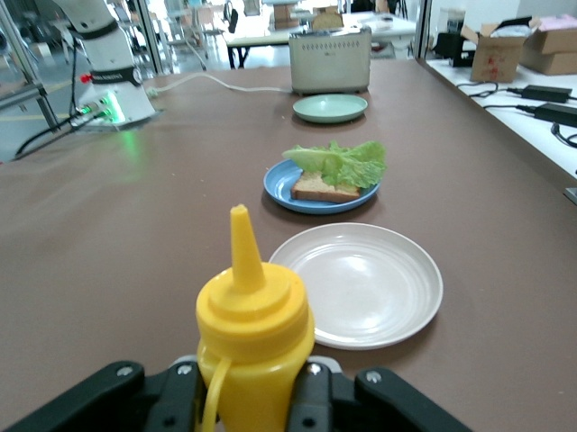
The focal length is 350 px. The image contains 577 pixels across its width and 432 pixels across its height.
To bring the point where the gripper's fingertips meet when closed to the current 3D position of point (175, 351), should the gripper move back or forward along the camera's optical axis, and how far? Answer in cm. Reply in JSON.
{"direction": "forward", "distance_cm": 19.4}

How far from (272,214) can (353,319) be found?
24.2cm

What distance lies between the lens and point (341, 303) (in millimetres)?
387

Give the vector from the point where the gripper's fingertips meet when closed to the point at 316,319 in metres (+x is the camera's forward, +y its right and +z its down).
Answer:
(0.206, 0.038, 0.049)

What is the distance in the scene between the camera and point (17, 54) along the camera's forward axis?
165.7cm

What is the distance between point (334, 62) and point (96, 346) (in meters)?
0.98

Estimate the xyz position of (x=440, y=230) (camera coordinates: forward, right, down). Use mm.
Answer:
(496, 213, 19)

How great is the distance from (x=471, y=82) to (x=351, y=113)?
0.58 m

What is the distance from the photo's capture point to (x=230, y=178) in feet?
2.22

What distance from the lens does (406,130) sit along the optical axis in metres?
0.83

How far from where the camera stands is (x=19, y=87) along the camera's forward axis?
5.330ft

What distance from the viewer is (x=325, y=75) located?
3.539 ft

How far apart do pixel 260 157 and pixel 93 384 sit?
671 millimetres

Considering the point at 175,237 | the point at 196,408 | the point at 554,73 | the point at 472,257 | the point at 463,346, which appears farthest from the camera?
the point at 554,73

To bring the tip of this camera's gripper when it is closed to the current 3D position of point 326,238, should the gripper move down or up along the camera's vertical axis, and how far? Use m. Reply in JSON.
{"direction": "up", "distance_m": 0.031}

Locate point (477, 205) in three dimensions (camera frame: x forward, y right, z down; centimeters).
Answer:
(54.2, 29.1, -1.9)

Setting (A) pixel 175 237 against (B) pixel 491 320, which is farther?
(A) pixel 175 237

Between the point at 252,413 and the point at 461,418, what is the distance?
0.26m

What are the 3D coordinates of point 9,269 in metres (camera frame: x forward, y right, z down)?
(0.486, -0.396, 0.073)

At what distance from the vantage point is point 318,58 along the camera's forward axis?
1055 mm

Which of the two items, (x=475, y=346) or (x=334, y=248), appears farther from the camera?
(x=334, y=248)

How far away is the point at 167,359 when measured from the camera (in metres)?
0.35

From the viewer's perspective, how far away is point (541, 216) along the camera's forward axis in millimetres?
509

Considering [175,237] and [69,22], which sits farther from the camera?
[69,22]

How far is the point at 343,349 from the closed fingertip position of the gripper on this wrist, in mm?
207

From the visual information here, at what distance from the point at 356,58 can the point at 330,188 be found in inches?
26.17

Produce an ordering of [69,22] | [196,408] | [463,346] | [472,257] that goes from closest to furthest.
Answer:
[196,408] < [463,346] < [472,257] < [69,22]
